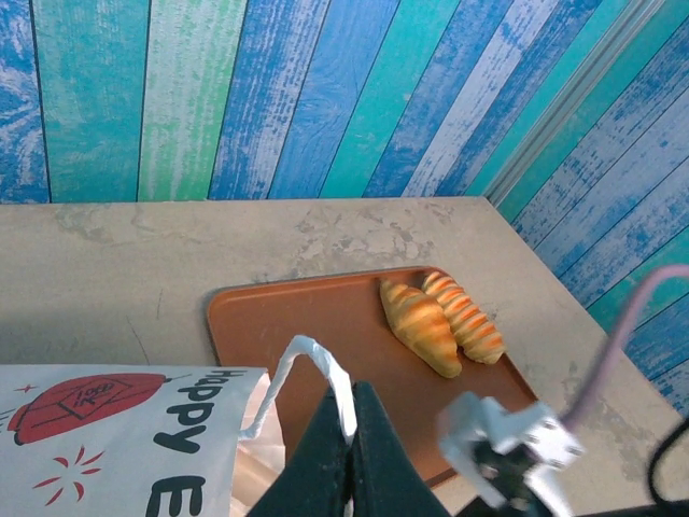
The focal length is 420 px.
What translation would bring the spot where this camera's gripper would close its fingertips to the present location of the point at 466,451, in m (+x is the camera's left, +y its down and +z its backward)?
(-0.054, 0.054, -0.093)

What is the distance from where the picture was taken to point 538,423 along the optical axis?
7.31 inches

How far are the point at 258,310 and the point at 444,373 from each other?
237 mm

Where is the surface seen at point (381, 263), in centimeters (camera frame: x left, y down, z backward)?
(-5.3, 0.7, -63.5)

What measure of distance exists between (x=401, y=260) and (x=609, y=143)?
47.0 cm

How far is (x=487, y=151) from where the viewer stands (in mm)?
850

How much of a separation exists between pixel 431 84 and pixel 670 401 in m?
0.68

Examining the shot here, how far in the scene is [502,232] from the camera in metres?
0.85

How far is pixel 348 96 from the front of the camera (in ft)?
1.95

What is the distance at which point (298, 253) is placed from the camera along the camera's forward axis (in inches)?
22.86

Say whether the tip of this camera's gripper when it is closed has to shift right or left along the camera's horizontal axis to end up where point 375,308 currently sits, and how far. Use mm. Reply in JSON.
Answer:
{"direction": "right", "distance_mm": 37}

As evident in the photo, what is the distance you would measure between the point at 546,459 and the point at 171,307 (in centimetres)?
38.4

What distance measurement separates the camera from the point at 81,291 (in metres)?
0.42

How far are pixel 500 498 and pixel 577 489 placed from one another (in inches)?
15.86

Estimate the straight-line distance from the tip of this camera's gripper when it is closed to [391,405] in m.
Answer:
0.40

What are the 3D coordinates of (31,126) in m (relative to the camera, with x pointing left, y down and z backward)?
(0.327, -0.137, -0.431)

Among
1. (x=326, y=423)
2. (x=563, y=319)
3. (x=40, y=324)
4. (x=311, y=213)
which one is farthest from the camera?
(x=563, y=319)

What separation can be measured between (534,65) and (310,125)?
0.42 metres

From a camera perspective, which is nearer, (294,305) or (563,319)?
(294,305)

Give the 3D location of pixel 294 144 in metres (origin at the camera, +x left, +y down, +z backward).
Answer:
(0.076, -0.166, -0.612)

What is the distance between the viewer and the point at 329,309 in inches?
20.76

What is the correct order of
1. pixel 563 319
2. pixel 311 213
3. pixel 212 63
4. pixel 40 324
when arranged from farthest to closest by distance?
pixel 563 319 > pixel 311 213 > pixel 212 63 > pixel 40 324

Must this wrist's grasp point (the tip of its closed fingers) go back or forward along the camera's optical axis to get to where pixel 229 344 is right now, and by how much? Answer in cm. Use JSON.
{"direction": "forward", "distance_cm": 34.6}

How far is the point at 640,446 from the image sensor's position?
0.58 meters

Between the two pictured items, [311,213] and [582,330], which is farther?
[582,330]

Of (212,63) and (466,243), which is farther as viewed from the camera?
(466,243)

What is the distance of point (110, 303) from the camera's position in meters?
0.42
